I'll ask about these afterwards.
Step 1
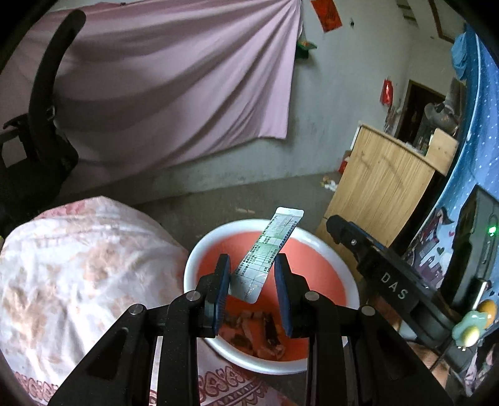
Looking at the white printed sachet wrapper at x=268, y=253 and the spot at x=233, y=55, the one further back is the spot at x=233, y=55.
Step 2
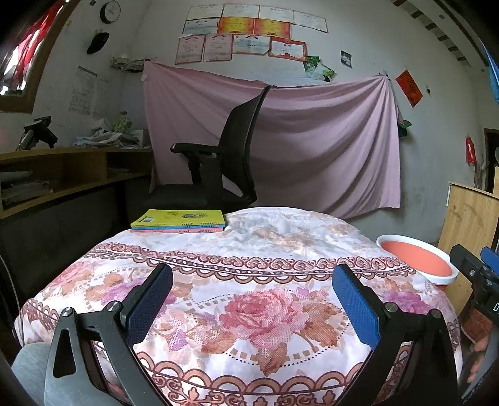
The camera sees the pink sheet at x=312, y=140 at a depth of 1.154 meters.
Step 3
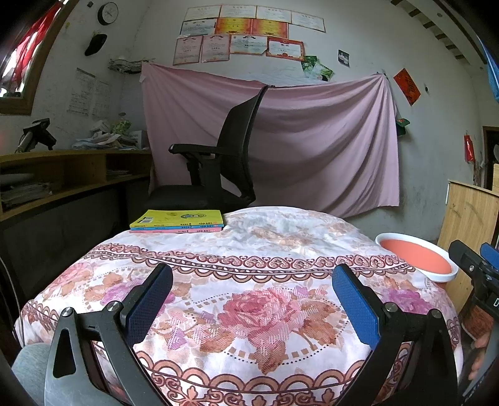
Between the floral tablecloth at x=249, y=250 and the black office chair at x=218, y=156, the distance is 0.412 meters.
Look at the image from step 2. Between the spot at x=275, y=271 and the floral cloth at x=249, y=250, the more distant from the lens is the floral cloth at x=249, y=250.
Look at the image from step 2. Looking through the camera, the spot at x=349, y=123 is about 1.135 meters away.
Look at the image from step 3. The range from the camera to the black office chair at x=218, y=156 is 0.612 meters.
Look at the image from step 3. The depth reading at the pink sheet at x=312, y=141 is 1.158 meters.
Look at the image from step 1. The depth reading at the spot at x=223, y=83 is 0.859 meters.
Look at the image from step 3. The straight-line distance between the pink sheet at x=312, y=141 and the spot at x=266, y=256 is 1.095 meters.
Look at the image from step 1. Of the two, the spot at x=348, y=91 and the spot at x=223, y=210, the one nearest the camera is the spot at x=223, y=210.
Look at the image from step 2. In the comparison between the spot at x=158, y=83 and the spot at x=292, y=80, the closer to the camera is the spot at x=158, y=83.
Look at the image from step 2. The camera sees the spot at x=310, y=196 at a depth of 1.240 meters.
